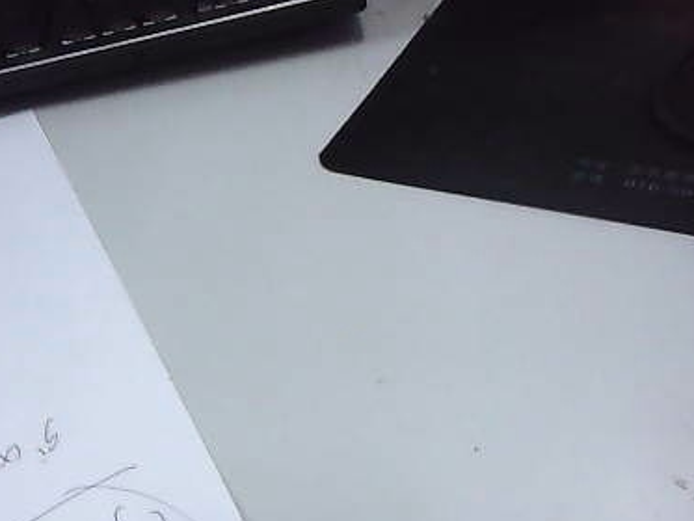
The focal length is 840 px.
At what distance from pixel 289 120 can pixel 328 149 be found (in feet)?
0.100

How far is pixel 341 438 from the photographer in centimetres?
22.9

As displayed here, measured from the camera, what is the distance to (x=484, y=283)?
0.263 m

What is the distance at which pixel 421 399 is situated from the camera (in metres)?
0.235

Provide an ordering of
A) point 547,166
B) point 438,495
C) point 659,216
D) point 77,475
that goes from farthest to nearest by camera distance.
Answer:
point 547,166 → point 659,216 → point 77,475 → point 438,495

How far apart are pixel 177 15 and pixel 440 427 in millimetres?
229

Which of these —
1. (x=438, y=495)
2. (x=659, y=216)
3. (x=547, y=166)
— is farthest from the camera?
(x=547, y=166)

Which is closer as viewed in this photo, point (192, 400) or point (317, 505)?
point (317, 505)

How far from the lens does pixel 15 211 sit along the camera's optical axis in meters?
0.332

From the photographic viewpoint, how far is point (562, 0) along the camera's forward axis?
14.98 inches

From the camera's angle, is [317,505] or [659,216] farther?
[659,216]

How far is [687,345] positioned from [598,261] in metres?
0.040

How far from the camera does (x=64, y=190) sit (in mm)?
337

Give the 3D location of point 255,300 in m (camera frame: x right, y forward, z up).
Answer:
(-0.030, 0.273, -0.013)

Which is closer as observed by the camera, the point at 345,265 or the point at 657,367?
the point at 657,367

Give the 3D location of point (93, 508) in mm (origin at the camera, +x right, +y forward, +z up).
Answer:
(-68, 224, -66)

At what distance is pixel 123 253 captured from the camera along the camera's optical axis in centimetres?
30.2

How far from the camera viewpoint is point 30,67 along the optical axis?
0.369m

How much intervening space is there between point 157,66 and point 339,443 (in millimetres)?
233

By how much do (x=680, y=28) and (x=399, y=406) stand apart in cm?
21.2

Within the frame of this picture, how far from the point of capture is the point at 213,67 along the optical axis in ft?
1.286

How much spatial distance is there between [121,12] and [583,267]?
23.3cm

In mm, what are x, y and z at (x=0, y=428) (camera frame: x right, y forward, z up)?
(-103, 250, -50)
